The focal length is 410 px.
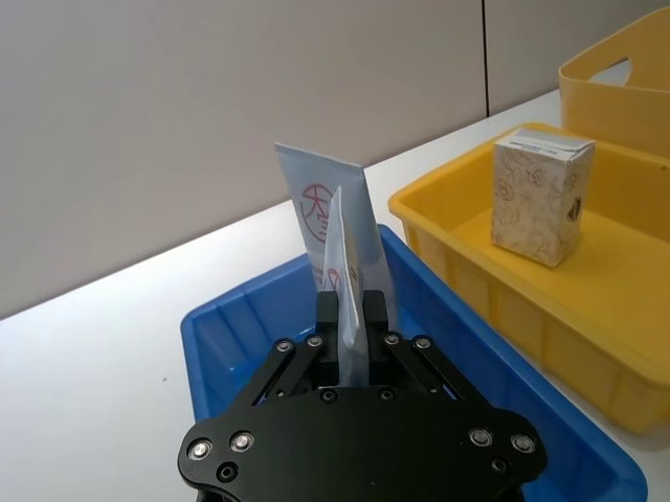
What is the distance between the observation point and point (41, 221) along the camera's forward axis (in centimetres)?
41.6

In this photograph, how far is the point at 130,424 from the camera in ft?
1.016

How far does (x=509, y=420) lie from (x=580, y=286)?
0.260m

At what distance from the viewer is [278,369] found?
142mm

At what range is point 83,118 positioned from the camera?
38.7 centimetres

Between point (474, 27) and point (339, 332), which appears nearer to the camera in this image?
point (339, 332)

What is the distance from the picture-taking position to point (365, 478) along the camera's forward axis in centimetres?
9.3

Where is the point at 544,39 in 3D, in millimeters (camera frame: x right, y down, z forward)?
(306, -310, 592)

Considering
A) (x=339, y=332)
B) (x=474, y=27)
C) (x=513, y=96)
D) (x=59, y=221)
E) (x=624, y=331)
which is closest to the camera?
(x=339, y=332)

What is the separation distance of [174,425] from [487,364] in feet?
0.747

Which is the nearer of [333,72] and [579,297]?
[579,297]

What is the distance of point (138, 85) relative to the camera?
0.394m

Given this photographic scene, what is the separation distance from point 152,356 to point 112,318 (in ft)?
0.262

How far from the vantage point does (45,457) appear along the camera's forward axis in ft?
0.981

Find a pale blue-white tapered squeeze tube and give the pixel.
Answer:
(341, 246)

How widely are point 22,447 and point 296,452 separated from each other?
0.324 metres

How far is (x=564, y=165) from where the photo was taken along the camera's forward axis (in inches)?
10.72

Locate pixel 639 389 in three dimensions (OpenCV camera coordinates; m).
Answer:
(0.152, 0.068, 0.203)
